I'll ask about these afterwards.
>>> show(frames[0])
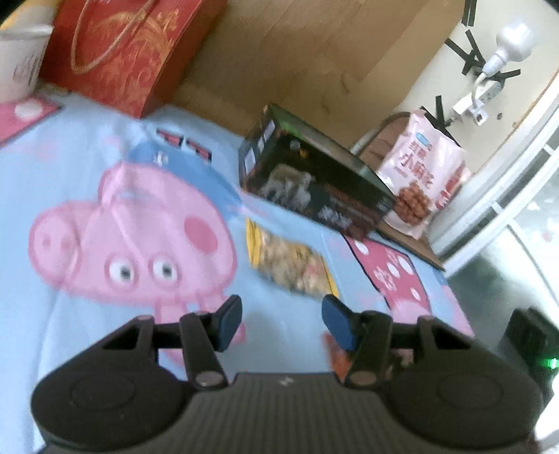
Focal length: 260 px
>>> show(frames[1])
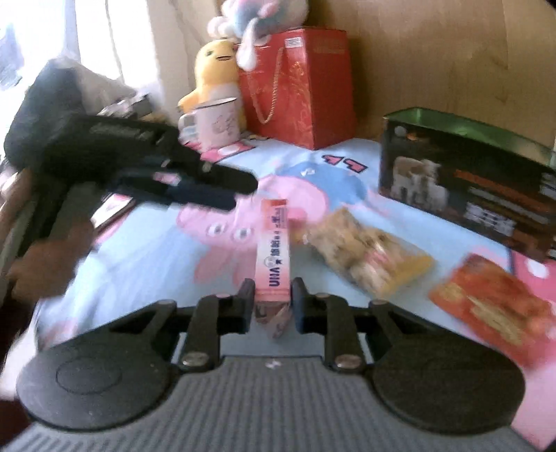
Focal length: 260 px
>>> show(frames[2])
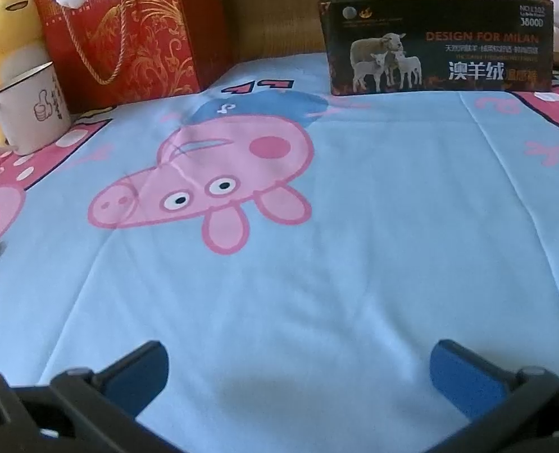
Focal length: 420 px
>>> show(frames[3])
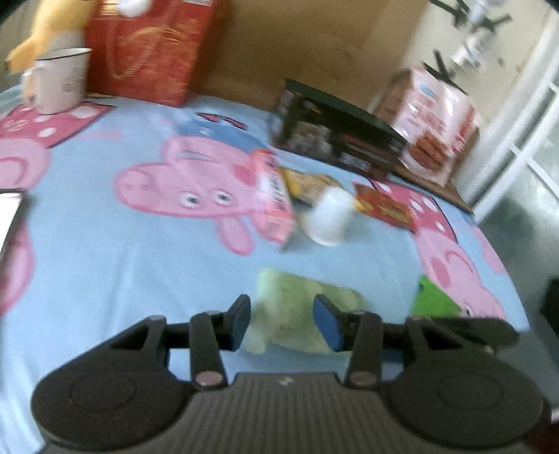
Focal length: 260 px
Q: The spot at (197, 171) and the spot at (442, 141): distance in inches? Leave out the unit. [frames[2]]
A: 6.4
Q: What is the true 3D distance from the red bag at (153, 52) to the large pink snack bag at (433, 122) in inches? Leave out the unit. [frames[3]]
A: 21.0
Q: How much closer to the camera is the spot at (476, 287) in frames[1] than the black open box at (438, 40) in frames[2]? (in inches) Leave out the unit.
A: 6.4
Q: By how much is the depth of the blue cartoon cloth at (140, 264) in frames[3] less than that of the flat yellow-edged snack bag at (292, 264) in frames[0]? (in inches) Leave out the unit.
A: 2.2
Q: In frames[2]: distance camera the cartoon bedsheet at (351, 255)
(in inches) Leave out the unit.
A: 7.5
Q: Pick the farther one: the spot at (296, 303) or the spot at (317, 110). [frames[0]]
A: spot at (317, 110)
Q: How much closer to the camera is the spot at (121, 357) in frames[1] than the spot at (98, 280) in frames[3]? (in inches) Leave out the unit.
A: 3.2
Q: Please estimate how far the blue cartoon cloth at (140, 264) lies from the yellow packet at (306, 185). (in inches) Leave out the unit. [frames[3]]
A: 6.8
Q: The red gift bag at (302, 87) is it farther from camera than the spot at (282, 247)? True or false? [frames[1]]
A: true
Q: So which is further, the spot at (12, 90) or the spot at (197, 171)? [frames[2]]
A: spot at (12, 90)
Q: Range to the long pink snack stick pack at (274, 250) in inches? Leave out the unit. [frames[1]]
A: 5.7
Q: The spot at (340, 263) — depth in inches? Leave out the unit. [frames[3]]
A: 9.0
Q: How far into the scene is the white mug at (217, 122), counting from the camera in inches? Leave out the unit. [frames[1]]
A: 17.1
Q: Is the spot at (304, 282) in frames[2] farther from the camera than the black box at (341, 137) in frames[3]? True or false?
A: false
